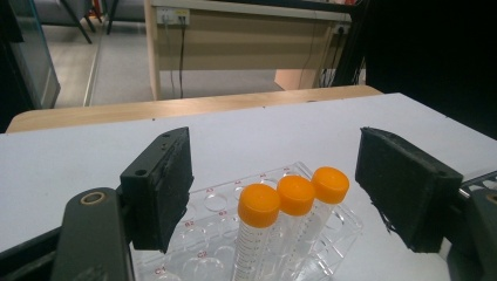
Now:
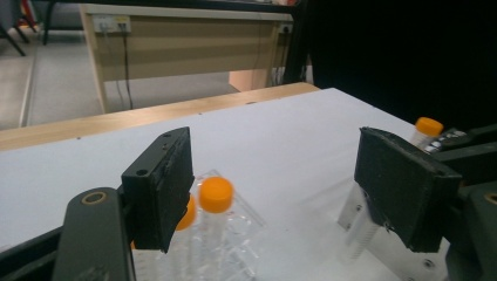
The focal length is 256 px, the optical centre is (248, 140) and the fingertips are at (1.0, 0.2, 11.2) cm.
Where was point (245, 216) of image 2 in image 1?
[339, 213]
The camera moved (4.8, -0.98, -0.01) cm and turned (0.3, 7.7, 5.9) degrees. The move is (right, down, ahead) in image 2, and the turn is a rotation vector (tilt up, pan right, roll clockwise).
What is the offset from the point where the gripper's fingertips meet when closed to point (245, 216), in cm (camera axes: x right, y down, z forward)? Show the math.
In image 1: (339, 213)
Lens distortion: small
Corrected for the turn = (339, 213) rotated by (-0.3, -7.7, -5.9) degrees = (309, 204)
Shift in x = 309 - 245 = 64 px
Pixels from centre = 309 - 248 = 61 px
Depth = (focal length × move right - pixels from centre × move ahead) / shift = (256 × 4.8 - 61 × (-0.01)) / 64 = (1228.8 - (-0.61)) / 64 = 1229.41 / 64 = 19.2 cm
Right of the camera = (x - centre x) × depth / focal length = (245 - 248) × 19.2 / 256 = -0.2 cm
Down from the camera = (y - centre y) × depth / focal length = (216 - 140) × 19.2 / 256 = 5.7 cm
From the fingertips = (right, down, depth) - fingertips = (-0.2, 5.7, 19.2) - (1.0, 0.2, 11.2) = (-1.2, 5.5, 8.0) cm
Between the fingers? no
